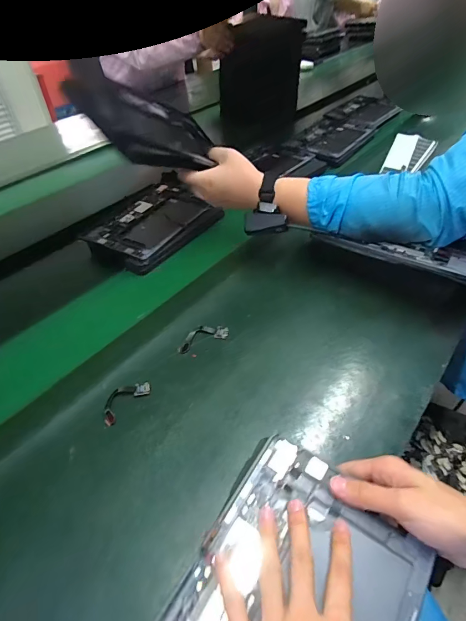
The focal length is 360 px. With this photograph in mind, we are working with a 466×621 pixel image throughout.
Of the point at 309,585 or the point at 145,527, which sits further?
the point at 145,527

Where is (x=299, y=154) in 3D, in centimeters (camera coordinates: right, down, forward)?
(17.3, -40.7, 94.4)

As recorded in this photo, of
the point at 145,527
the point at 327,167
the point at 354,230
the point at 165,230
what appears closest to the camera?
the point at 145,527

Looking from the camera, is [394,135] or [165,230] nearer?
[165,230]

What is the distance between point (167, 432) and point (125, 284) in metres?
0.313

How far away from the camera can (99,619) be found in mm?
317

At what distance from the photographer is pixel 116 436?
43.5 centimetres

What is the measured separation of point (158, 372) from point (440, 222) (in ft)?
1.490

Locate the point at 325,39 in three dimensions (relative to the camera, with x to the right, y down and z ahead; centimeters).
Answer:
(44.6, -130.1, 173.8)

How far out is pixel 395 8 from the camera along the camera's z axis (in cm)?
84.6

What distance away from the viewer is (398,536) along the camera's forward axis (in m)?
0.320

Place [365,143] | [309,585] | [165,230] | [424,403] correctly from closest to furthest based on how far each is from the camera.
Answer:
[309,585] → [424,403] → [165,230] → [365,143]

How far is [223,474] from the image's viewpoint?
0.405 metres

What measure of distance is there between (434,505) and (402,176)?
43.5 cm

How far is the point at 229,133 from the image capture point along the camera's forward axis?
130.9 cm

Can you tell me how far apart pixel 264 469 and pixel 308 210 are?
15.55 inches

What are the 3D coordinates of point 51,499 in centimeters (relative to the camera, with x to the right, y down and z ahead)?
(-19.3, 20.2, 38.6)

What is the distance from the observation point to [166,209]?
0.761m

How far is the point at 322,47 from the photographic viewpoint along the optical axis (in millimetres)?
1778

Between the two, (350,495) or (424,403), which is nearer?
(350,495)

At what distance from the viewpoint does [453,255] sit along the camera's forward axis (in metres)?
0.545

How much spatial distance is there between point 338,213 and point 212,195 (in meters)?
0.209

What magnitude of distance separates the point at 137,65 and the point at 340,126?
0.734 meters
